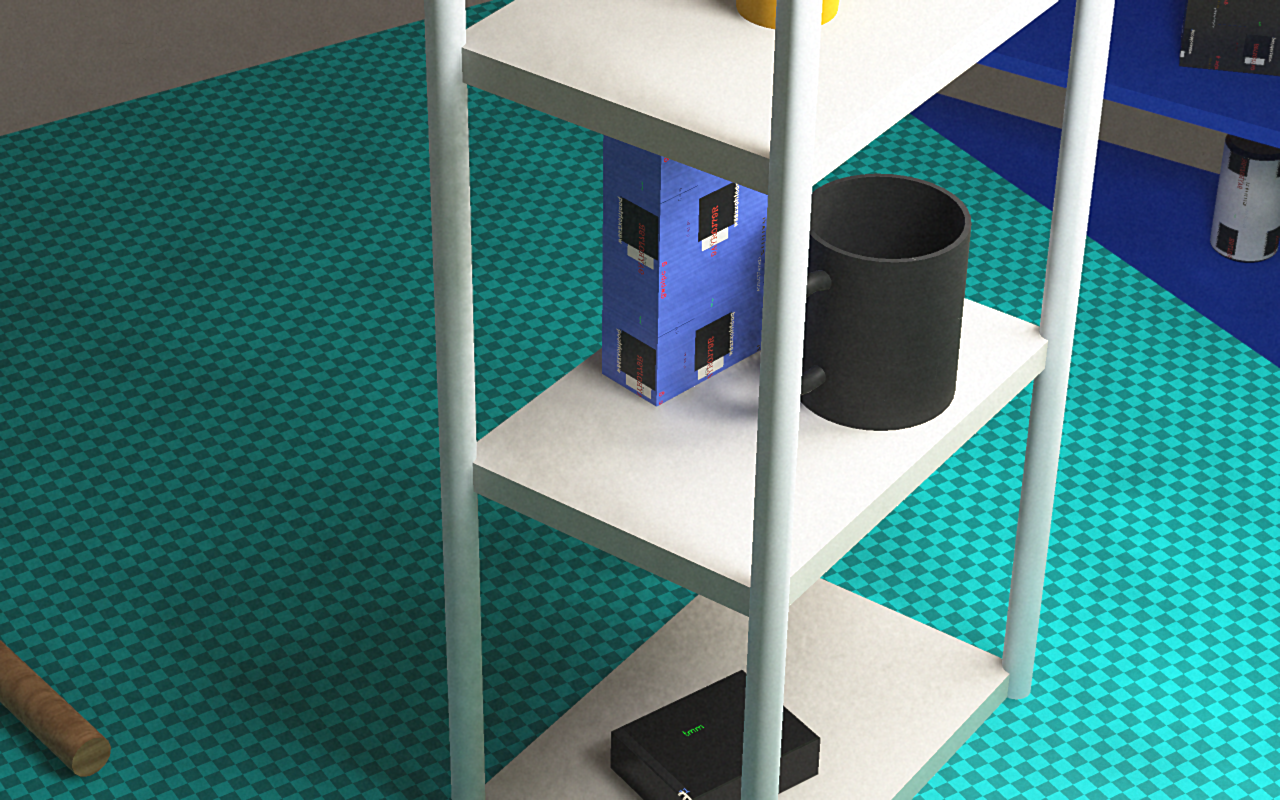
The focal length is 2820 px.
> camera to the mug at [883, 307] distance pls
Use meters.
1.36 m.
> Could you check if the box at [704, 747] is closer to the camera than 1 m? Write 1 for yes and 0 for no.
0
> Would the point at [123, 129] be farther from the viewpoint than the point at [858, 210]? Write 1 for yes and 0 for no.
1
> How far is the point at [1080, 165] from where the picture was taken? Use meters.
1.41 m.
